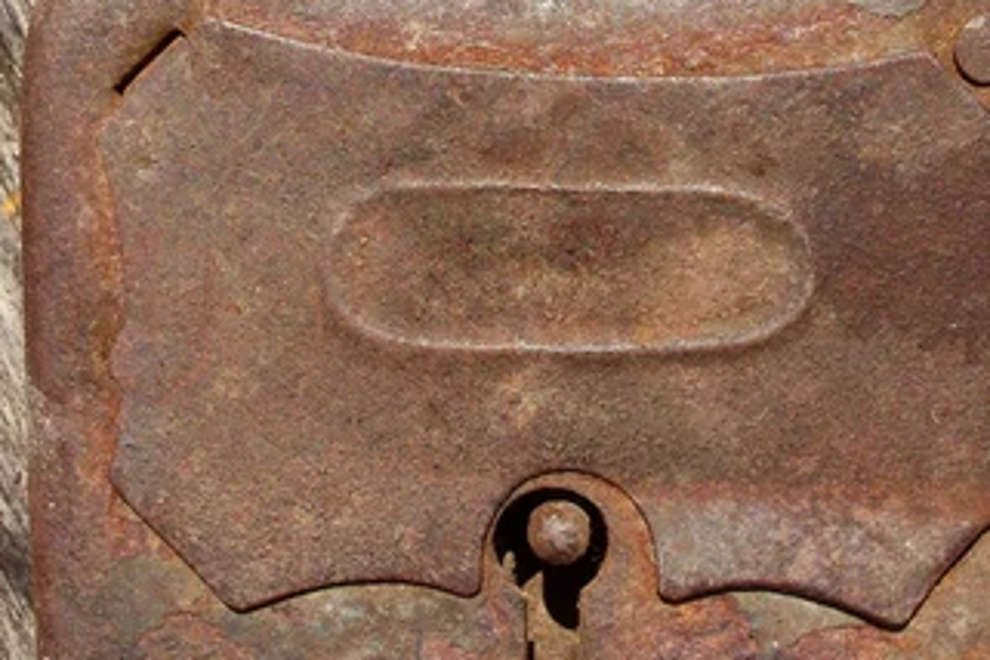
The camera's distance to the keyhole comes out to 19.0 centimeters.
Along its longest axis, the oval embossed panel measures 3.4 centimeters.
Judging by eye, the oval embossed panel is 18.4 centimeters from the camera.
